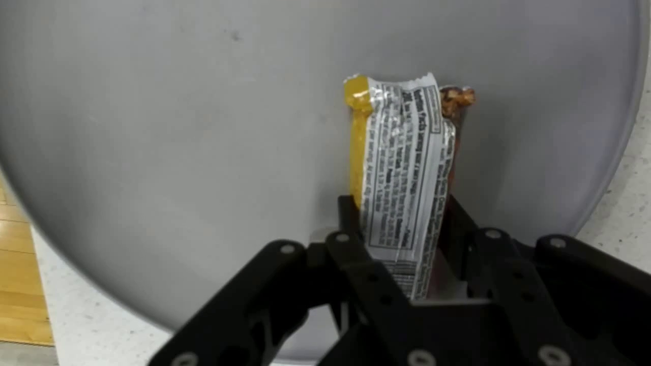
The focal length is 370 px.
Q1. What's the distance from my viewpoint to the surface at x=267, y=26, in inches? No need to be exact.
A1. 6 inches

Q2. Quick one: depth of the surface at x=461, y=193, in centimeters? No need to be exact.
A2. 18 centimeters

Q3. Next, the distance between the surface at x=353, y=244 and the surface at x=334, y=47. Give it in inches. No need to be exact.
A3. 3 inches

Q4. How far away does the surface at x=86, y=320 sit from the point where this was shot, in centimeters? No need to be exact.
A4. 22 centimeters

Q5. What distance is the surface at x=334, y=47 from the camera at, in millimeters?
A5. 151 millimeters

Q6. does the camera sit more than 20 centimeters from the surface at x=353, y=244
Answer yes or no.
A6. no

